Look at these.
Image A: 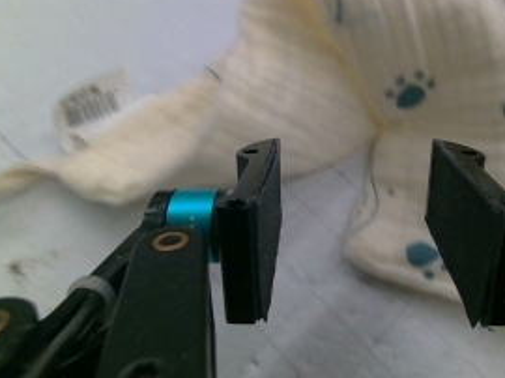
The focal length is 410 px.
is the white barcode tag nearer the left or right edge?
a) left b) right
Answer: a)
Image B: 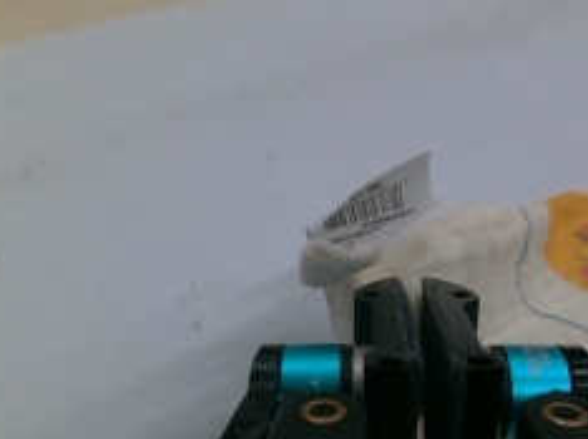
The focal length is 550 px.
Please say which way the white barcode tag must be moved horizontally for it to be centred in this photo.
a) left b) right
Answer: a)
